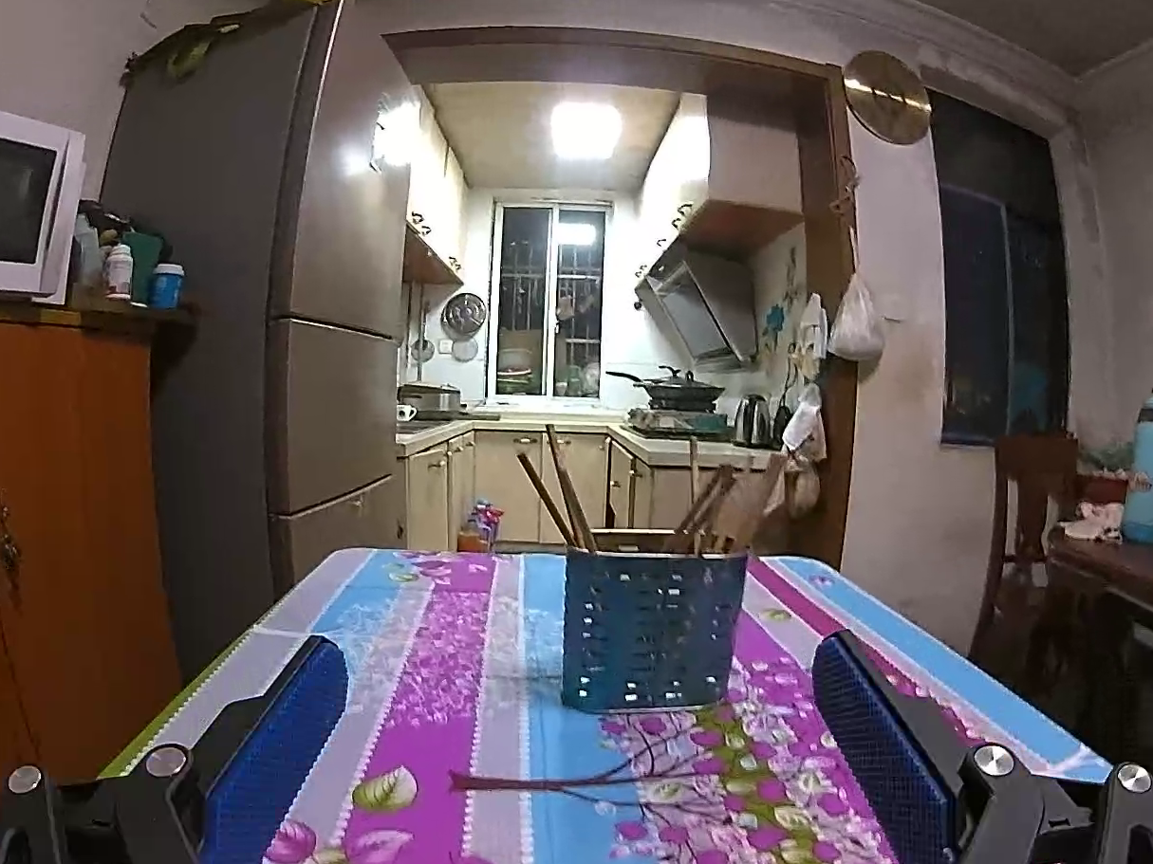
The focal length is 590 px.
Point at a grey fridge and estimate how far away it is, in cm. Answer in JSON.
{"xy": [249, 160], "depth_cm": 87.2}
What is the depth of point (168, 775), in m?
0.061
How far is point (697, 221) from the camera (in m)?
2.079
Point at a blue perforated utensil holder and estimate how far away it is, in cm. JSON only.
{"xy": [650, 623], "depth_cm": 44.8}
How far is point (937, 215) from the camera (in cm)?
156.5
